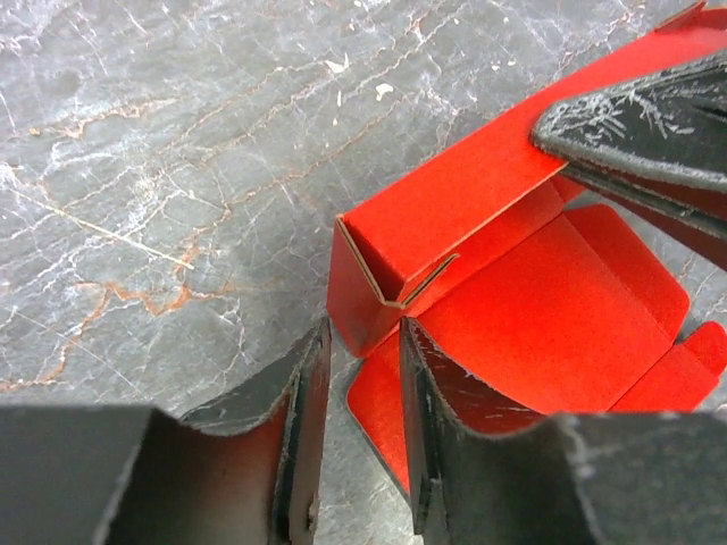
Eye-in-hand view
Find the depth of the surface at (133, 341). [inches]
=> 6.4 in
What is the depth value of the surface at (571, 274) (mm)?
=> 203 mm
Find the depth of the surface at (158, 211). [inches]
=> 7.0 in
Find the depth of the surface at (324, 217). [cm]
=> 19.1 cm
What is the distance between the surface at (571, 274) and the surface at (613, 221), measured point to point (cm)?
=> 3.8 cm
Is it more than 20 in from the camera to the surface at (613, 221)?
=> no
